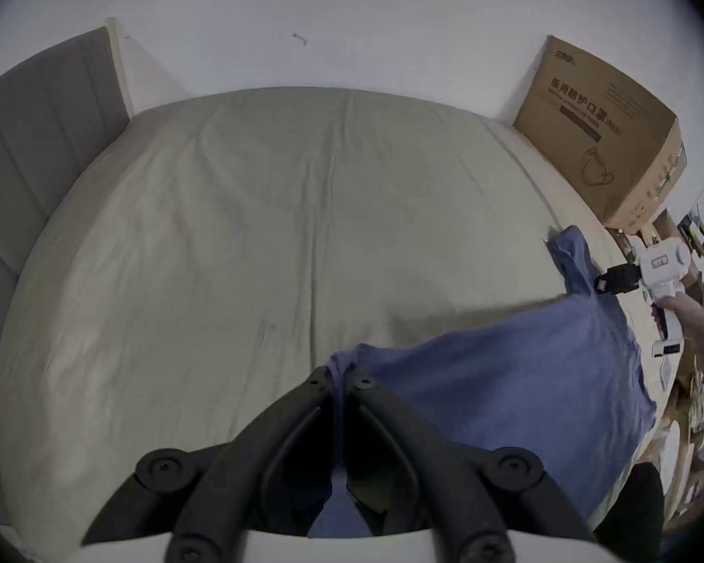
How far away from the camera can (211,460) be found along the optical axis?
49mm

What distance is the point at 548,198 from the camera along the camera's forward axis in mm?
470

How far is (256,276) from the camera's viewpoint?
0.24m

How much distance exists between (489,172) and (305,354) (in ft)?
1.71

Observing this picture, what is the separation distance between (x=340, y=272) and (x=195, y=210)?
216mm

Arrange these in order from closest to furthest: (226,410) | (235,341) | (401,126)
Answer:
(226,410)
(235,341)
(401,126)

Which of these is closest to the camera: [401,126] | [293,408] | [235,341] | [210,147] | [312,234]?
[293,408]

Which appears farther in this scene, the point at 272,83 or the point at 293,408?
the point at 272,83

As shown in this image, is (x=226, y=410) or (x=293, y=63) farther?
(x=293, y=63)

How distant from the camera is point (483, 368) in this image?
18.0 cm

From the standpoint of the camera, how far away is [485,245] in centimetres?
32.4

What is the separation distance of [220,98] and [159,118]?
18.9 cm

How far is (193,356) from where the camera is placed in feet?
0.63

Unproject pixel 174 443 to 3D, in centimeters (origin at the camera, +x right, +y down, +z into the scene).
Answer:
(-15.0, 14.5, 14.6)

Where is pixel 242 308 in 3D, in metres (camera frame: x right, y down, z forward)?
(-0.106, 0.027, 0.224)

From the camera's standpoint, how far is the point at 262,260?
0.26m

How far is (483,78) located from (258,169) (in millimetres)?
922

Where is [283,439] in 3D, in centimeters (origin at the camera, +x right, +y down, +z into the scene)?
(-1.9, 4.6, 6.0)

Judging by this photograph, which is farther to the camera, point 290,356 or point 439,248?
point 439,248

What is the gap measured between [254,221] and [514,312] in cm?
34.7

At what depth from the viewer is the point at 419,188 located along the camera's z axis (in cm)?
36.7

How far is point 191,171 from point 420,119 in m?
0.57

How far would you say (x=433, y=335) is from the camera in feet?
0.79
